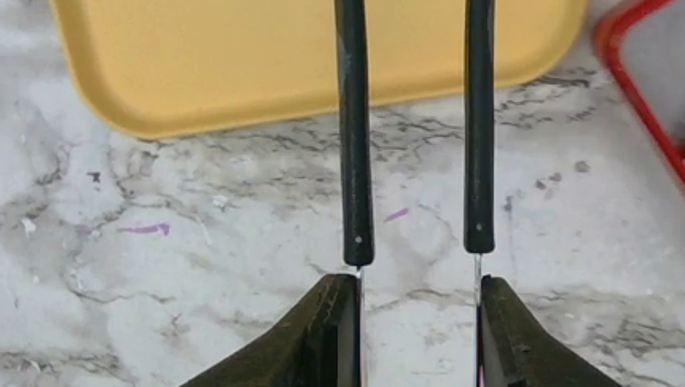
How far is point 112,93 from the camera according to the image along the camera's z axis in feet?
1.072

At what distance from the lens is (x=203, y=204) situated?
33.5 cm

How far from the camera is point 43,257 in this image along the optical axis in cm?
36.4

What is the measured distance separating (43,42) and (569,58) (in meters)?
0.234

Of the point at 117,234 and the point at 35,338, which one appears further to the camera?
the point at 35,338

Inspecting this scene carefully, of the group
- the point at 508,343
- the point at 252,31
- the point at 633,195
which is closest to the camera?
the point at 508,343

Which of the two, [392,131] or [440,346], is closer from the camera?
[392,131]

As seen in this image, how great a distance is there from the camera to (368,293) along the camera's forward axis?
0.325m

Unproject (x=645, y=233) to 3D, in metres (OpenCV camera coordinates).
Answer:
(0.132, 0.017, 0.285)

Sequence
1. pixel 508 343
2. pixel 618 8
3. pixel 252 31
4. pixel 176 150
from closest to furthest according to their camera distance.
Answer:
pixel 508 343, pixel 618 8, pixel 252 31, pixel 176 150

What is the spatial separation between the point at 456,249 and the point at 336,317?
7.81 inches

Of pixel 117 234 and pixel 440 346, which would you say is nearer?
pixel 440 346

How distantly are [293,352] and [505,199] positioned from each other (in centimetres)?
21.4

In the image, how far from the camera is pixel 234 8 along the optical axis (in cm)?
30.3

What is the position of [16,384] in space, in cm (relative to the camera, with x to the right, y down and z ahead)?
(-16.9, 10.1, 39.0)

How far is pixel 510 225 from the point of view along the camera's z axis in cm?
29.9

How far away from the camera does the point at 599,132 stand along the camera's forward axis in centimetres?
27.9

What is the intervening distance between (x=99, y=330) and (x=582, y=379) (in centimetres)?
32.5

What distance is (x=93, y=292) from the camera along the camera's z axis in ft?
1.190

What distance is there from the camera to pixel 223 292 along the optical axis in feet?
1.129

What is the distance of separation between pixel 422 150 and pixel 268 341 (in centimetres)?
20.4

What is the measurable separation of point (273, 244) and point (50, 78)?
0.414 ft

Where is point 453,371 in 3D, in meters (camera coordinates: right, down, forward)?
(0.053, 0.085, 0.325)
